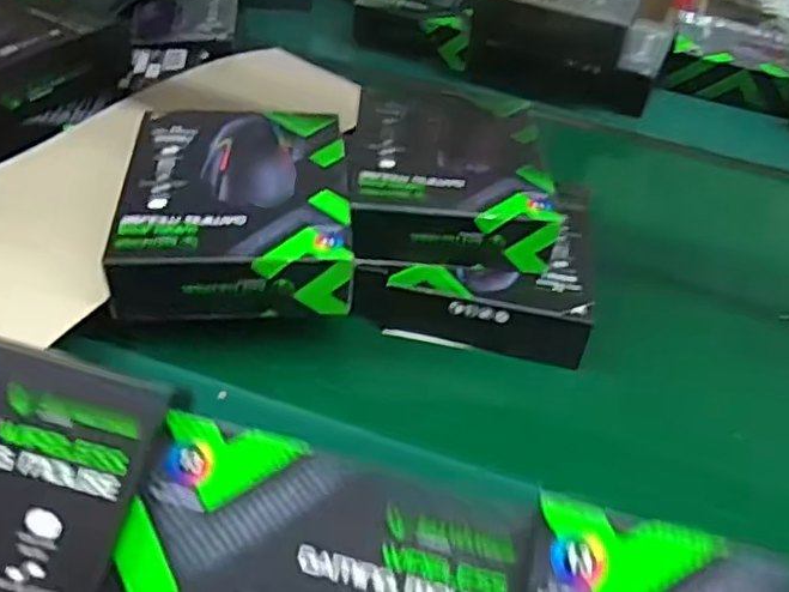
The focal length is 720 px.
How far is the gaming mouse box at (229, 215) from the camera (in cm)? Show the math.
Opposite edges: (103, 255), (354, 255)
Actual size ~ 18.8 cm
Apparent size = 354 - 103 = 251 px
Depth = focal length * actual size / apparent size = 720 * 18.8 / 251 = 53.9 cm
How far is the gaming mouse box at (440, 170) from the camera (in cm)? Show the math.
Opposite edges: (350, 185), (555, 185)
Actual size ~ 17.0 cm
Apparent size = 555 - 350 = 205 px
Depth = focal length * actual size / apparent size = 720 * 17.0 / 205 = 59.7 cm
